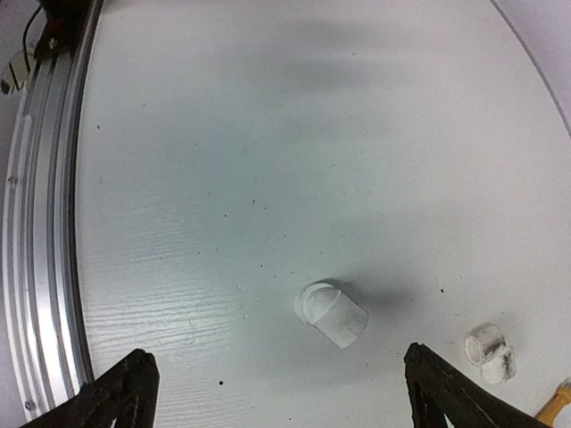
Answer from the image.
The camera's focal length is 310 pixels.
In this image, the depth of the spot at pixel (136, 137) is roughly 11.3 in.
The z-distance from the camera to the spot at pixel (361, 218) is 11.0 in.
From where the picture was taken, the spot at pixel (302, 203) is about 11.0 in away.
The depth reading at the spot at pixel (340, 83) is 12.4 in.
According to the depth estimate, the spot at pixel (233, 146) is 11.4 in from the camera.
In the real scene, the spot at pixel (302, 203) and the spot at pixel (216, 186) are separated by 3.2 in, point to point.
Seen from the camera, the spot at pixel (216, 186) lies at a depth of 11.0 in.
